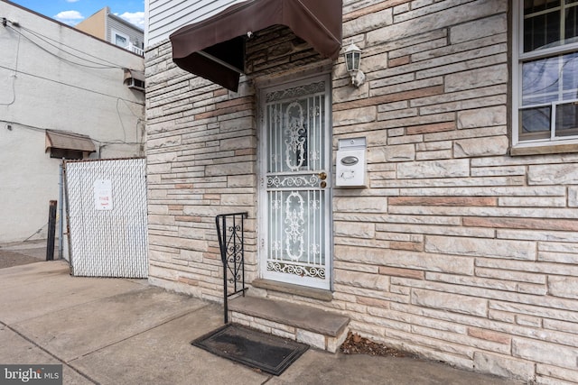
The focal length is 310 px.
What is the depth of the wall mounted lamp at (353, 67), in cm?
276.8
